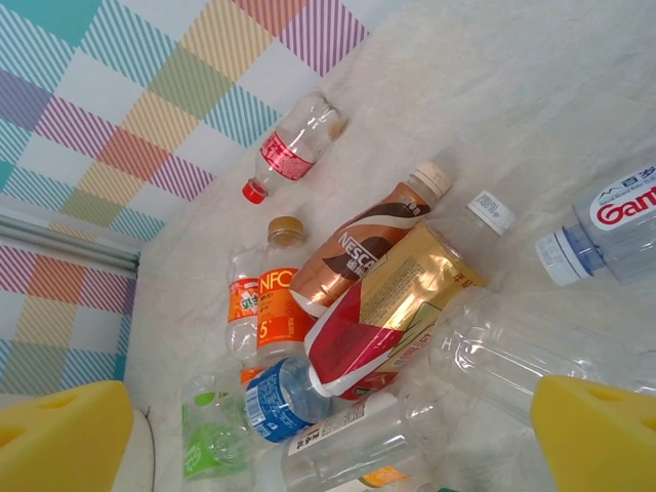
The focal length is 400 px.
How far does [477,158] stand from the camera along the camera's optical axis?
13.41 inches

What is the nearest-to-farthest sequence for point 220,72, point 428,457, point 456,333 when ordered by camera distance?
1. point 456,333
2. point 428,457
3. point 220,72

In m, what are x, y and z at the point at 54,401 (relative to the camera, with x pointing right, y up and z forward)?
(-0.054, -0.031, 0.080)

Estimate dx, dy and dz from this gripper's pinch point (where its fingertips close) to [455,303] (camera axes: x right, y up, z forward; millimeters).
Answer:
(82, -1, 162)

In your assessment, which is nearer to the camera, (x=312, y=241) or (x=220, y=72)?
(x=312, y=241)

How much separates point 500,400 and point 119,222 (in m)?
0.756

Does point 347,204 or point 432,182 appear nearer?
point 432,182

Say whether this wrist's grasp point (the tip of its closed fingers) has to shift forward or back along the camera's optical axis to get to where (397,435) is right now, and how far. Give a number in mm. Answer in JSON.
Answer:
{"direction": "forward", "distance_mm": 168}

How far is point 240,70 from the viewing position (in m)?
0.548

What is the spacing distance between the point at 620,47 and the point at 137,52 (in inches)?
20.27

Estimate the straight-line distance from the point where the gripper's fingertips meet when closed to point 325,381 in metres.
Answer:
0.217

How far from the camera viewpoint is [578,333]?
0.817ft

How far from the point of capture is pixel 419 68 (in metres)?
0.425

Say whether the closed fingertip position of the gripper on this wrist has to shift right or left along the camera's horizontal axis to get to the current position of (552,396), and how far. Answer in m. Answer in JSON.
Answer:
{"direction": "right", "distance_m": 0.048}

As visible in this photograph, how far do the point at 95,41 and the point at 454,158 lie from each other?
456mm

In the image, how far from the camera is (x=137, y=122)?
0.601 meters

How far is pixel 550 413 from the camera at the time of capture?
0.086 m

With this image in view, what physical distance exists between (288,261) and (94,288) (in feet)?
1.983

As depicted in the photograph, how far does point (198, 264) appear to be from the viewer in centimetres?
63.9

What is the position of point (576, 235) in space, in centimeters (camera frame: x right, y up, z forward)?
(14.5, 0.7, 22.9)

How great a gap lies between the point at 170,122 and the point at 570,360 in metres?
0.587

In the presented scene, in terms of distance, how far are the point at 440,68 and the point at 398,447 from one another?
13.71 inches

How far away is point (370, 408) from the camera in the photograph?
0.903 ft

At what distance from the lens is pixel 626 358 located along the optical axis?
0.229 meters

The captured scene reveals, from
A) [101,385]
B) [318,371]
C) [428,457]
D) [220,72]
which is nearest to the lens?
[101,385]

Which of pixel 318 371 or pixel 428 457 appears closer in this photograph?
pixel 428 457

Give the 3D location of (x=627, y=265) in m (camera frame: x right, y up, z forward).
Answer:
(0.164, -0.010, 0.214)
